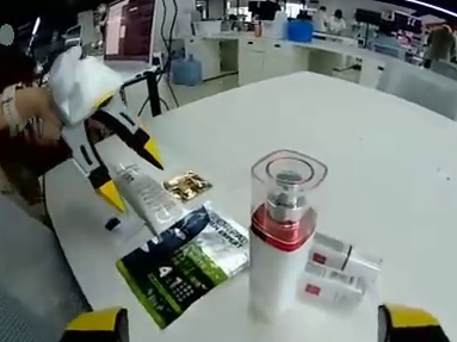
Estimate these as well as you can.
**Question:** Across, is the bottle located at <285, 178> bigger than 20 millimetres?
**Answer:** yes

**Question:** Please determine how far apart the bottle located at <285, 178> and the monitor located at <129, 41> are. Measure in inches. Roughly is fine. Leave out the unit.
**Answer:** 29

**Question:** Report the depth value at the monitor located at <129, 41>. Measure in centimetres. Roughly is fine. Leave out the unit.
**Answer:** 56

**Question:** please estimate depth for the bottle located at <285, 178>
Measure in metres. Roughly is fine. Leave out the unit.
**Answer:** 0.14

